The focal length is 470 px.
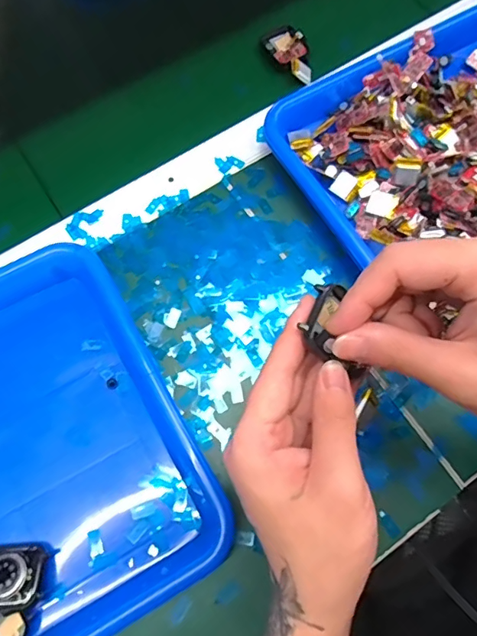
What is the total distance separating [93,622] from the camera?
0.969ft

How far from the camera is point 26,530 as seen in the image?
1.024 ft

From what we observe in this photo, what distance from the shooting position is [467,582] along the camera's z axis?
35.4cm

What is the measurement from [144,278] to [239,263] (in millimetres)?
77

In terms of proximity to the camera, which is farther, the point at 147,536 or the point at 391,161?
the point at 391,161

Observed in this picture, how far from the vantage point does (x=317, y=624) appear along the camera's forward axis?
20.9 cm

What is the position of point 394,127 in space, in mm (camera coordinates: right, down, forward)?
(125, -152, 378)

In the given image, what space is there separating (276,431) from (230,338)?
14.4 centimetres

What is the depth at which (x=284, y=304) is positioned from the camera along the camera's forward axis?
36.7 cm

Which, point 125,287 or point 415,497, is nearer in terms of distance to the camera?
point 415,497

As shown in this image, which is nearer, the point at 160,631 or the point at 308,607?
the point at 308,607

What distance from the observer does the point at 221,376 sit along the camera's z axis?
35.0 cm

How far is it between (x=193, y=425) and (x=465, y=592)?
0.235 m

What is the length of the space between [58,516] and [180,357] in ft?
0.439

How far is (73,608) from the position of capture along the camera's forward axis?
0.988 ft

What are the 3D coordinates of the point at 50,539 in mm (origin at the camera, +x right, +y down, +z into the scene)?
(-124, 147, 313)

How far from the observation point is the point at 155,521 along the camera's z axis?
0.314 m

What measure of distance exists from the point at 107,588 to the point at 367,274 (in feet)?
0.843

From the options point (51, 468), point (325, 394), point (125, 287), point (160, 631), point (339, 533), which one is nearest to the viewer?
point (339, 533)

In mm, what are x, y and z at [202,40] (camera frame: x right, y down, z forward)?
(-49, -383, 652)

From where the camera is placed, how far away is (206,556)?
295 mm

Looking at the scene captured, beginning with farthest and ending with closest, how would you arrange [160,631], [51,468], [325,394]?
[51,468] → [160,631] → [325,394]

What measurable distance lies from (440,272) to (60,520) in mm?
282
